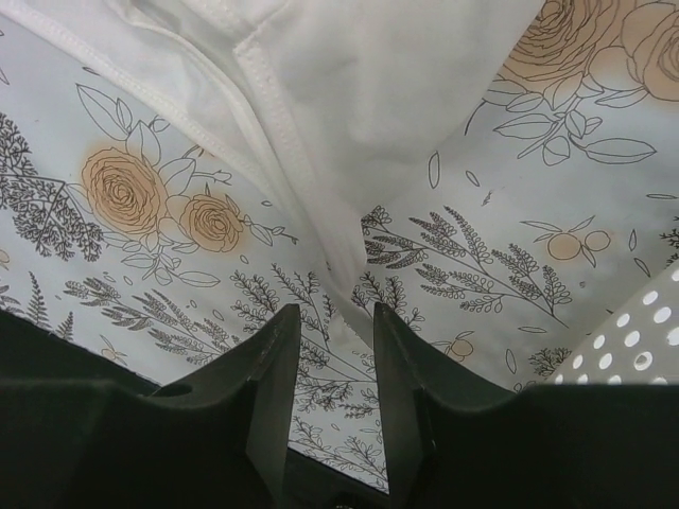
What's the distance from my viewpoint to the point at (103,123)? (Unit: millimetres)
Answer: 166 mm
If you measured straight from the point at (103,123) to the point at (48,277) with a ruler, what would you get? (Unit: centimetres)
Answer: 9.7 cm
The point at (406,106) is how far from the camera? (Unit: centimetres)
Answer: 12.0 cm
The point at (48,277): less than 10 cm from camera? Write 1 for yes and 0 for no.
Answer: 0
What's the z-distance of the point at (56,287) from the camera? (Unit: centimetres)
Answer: 21.5 cm
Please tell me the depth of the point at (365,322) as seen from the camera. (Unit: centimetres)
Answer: 18.6 cm
